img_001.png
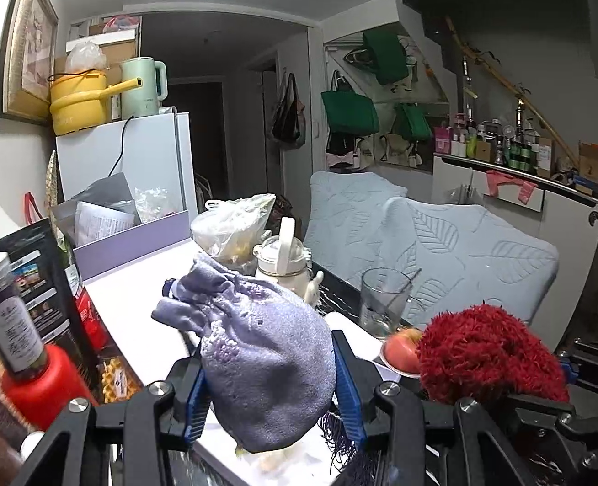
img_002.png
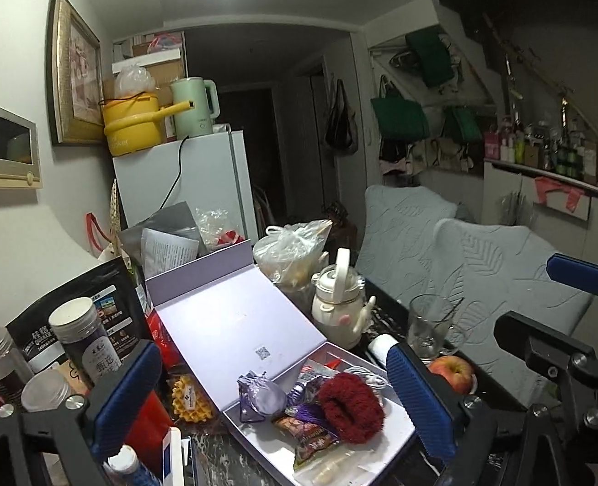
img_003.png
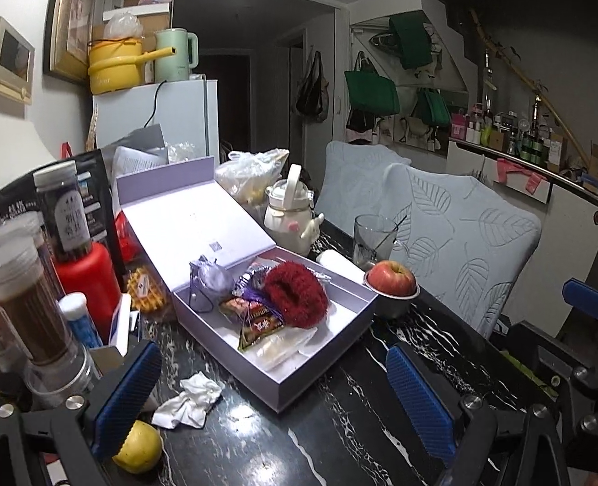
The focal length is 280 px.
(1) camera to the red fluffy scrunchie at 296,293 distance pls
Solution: 14.9 in
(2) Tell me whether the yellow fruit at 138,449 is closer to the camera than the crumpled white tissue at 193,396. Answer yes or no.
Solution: Yes
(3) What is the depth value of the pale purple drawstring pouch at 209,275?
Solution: 15.0 in
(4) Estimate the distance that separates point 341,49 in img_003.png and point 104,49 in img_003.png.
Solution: 66.7 in
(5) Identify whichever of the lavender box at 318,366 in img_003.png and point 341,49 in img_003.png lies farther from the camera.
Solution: Point 341,49 in img_003.png
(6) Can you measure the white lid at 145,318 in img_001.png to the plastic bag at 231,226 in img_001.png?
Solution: 9.2 in
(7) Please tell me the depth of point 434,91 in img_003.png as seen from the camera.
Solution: 83.7 in
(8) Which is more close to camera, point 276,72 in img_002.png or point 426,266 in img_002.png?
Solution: Point 426,266 in img_002.png
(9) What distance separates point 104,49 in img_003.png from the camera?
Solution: 25.4 in
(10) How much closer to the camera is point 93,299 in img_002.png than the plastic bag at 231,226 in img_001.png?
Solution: 7.9 in
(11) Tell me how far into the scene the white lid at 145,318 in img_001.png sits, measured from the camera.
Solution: 13.4 in
